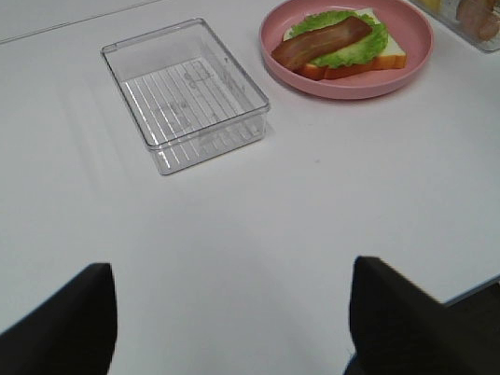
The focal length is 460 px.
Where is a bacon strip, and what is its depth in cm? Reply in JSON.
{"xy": [294, 51], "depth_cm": 54.8}
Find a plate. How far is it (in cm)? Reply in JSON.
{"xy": [409, 27], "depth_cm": 58.9}
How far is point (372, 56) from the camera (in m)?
0.538
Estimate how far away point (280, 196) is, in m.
0.449
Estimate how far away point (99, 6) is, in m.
0.704
